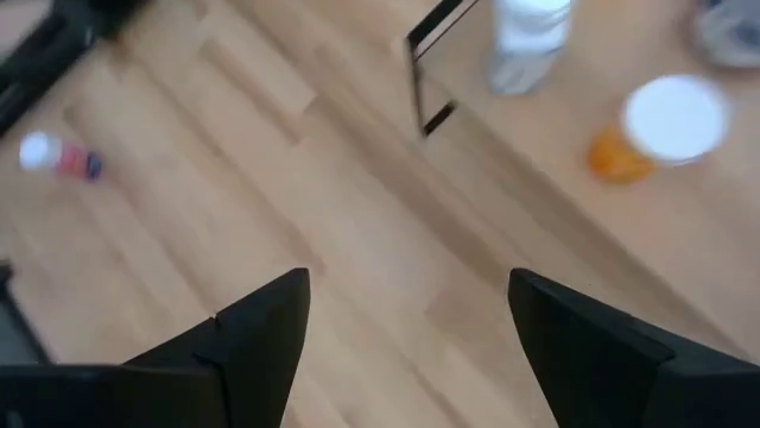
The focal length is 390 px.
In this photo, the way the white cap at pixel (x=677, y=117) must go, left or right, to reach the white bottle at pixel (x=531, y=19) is left.
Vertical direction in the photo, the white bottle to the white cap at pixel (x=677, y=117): down.
